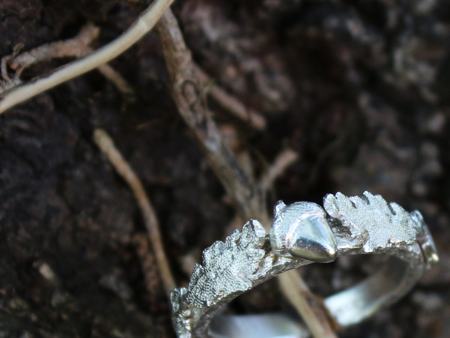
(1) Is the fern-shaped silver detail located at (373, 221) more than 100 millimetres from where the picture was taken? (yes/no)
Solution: No
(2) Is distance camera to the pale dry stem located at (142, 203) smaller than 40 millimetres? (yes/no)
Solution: No
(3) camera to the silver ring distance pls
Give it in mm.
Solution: 69
